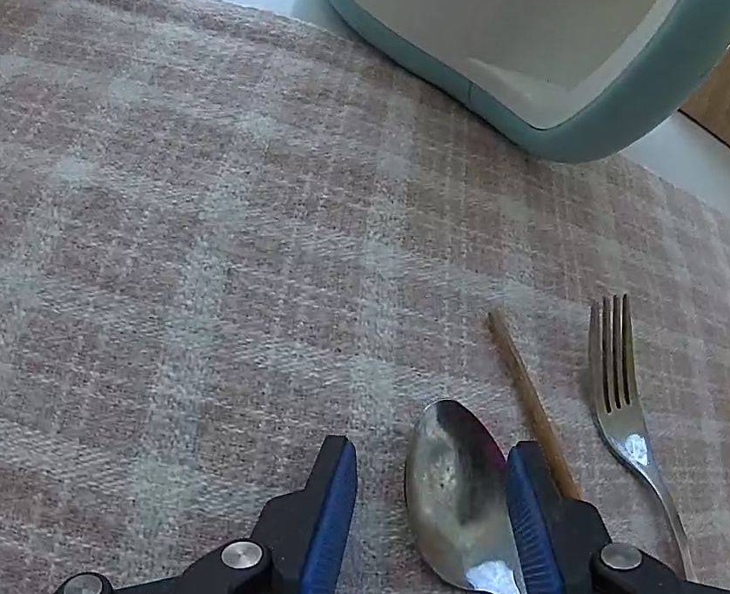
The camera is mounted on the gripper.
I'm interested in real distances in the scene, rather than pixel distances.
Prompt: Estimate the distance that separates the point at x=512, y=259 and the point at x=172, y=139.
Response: 4.7 inches

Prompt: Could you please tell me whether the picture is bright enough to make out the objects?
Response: Yes, it's bright enough.

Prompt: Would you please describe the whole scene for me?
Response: A metal spoon, a thin brown wooden stick and a metal fork lie on a pinkish-brown and pale plaid cloth. A gripper with dark fingers and blue inner pads reaches in from the bottom, with the spoon near its right finger. At the top, part of a pale object with a thick teal rim is visible.

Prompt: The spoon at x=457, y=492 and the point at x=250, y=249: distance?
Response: 3.3 inches

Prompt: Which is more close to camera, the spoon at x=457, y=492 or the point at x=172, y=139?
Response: the spoon at x=457, y=492

